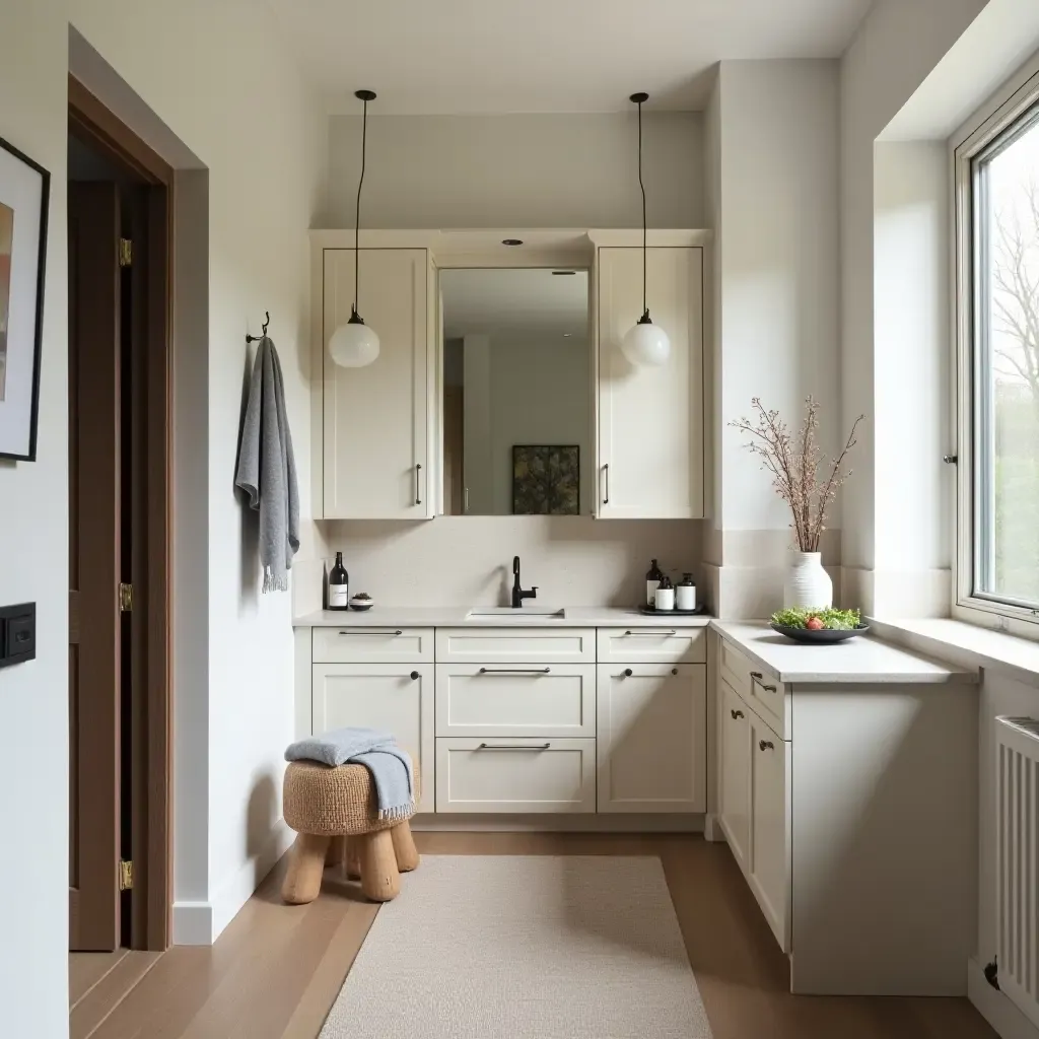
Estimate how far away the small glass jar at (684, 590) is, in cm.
364.5
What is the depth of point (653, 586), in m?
3.758
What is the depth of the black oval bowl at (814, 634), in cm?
281.6
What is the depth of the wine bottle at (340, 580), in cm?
380.1
